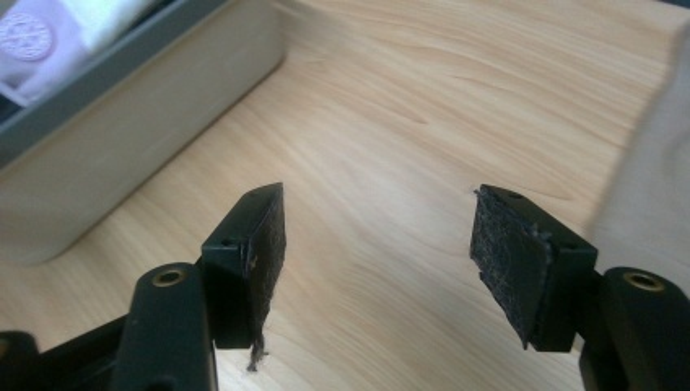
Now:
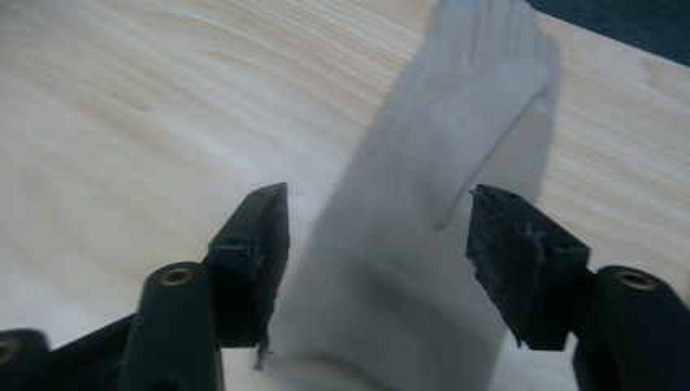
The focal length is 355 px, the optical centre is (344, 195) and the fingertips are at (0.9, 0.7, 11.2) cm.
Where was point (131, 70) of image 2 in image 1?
[404, 92]
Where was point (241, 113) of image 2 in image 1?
[503, 129]
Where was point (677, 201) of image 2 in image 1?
out of view
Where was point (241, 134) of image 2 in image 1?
[507, 147]
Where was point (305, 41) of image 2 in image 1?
[548, 70]
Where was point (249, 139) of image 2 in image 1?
[515, 151]
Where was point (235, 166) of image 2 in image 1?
[507, 173]
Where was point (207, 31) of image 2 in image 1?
[461, 62]
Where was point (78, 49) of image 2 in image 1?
[360, 75]
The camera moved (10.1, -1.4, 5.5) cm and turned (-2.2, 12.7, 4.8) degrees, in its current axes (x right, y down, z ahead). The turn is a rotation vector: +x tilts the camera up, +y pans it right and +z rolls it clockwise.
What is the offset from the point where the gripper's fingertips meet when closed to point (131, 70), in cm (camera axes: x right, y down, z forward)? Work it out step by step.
In image 1: (404, 92)
Lens distortion: small
Corrected for the turn = (404, 92) rotated by (2.2, -12.7, -4.8) degrees = (316, 77)
Parallax in x = 316 - 131 = 185 px
Pixels from centre = 316 - 344 = -28 px
Depth = (focal length * move right - pixels from centre * move ahead) / parallax = (355 * 10.1 - (-28) * 5.5) / 185 = (3585.5 - (-154)) / 185 = 3739.5 / 185 = 20.2 cm
Right of the camera ≈ -12.3 cm
Down from the camera ≈ -7.1 cm
From the fingertips = (right, down, depth) - fingertips = (-12.3, -7.1, 20.2) - (0.9, 0.7, 11.2) = (-13.2, -7.8, 9.0) cm
If I closed now, would that point be between the fingertips? no
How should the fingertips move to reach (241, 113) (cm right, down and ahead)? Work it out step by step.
In image 1: (503, 129)
Lens distortion: small
Corrected for the turn = (503, 129) rotated by (2.2, -12.7, -4.8) degrees = (411, 111)
Parallax in x = 411 - 241 = 170 px
Pixels from centre = 411 - 344 = 67 px
Depth = (focal length * move right - pixels from centre * move ahead) / parallax = (355 * 10.1 - 67 * 5.5) / 170 = (3585.5 - 368.5) / 170 = 3217 / 170 = 18.9 cm
Right of the camera = (x - centre x) * depth / focal length = (241 - 344) * 18.9 / 355 = -5.5 cm
Down from the camera = (y - centre y) * depth / focal length = (113 - 195) * 18.9 / 355 = -4.4 cm
From the fingertips = (right, down, depth) - fingertips = (-5.5, -4.4, 18.9) - (0.9, 0.7, 11.2) = (-6.4, -5.1, 7.7) cm
If I closed now, would that point be between the fingertips? no
